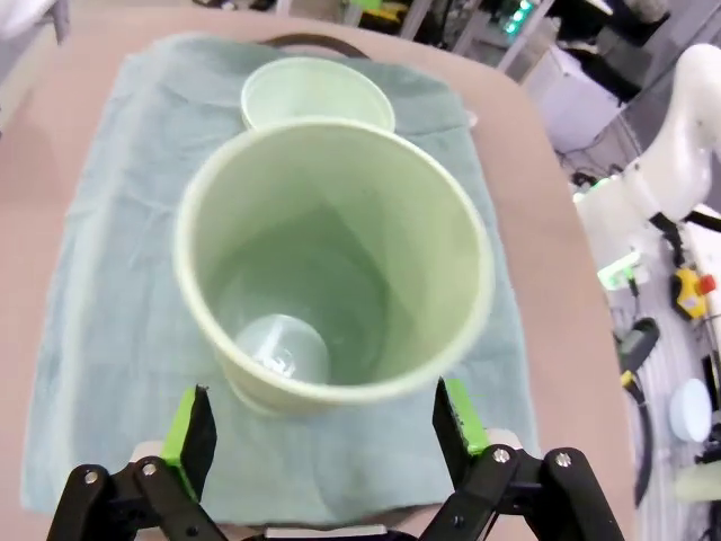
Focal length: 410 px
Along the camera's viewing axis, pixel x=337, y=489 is 21.3 centimeters out.
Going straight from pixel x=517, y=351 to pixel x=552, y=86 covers 187.0 centimeters.
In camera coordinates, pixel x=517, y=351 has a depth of 27.8 centimeters.
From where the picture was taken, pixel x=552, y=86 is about 163.9 centimeters away.
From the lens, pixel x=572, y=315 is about 34.7 centimeters away.
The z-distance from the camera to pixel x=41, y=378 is 19.8 centimeters.
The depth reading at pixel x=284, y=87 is 29.5 centimeters.
